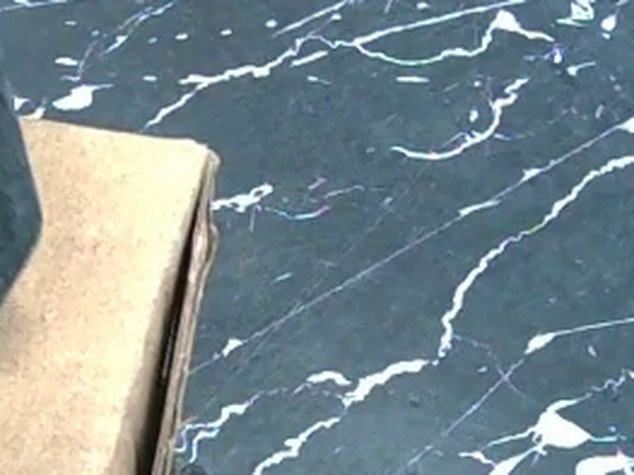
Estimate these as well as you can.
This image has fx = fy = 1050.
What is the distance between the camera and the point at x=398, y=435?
20.2 cm.

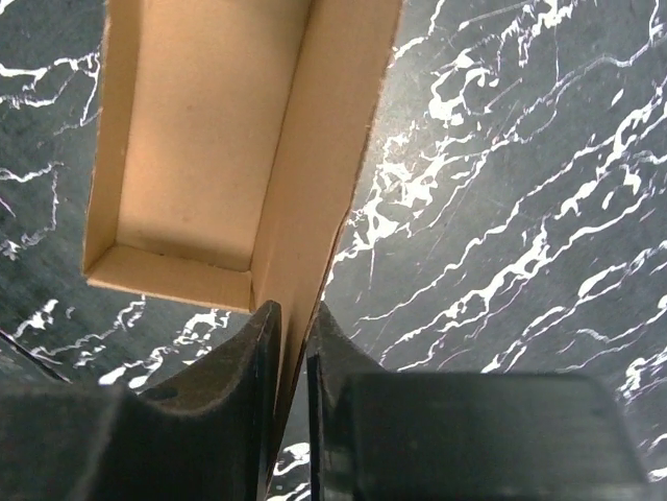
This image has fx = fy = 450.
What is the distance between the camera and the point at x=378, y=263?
31.5 cm.

